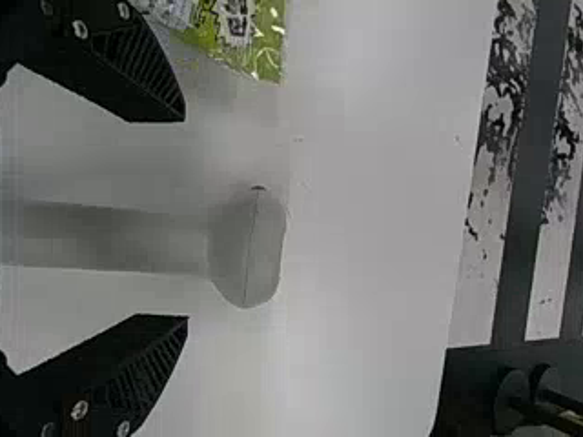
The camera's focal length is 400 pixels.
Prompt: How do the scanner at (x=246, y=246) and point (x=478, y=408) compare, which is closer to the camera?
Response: The scanner at (x=246, y=246).

